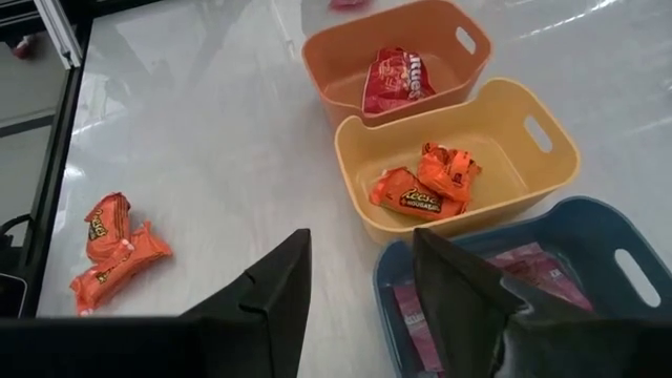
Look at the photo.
In a Cartesian frame with y pointing up over the image, would subtracting the y of the pink pack at 526,261 from the y of the red pack at 397,85 give a negative or positive number?
Positive
Taking x to grow rightward, would the offset dx = x_object - x_centre for the pink pack at 526,261 be negative or positive?
Positive
If a scanner swept across the photo starting from its left edge, which would it reach first, the red pack at 397,85 or the pink pack at 526,261?
The red pack
